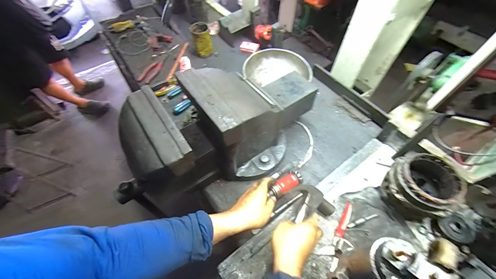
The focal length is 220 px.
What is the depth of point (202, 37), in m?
0.86
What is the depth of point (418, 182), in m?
0.46
